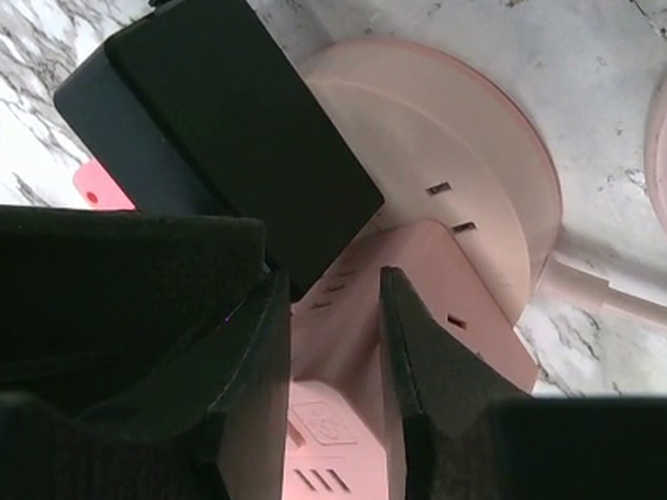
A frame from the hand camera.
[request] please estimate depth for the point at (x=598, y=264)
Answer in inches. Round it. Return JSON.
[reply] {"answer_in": 8}
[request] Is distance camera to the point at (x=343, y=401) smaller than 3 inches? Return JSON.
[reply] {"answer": false}
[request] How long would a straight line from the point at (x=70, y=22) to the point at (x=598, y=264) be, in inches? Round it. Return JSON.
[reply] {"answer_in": 8}
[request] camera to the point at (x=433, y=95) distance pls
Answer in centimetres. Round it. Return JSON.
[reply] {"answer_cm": 16}
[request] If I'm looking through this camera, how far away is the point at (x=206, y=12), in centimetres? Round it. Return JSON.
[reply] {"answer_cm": 15}
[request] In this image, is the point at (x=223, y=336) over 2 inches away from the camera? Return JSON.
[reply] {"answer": true}
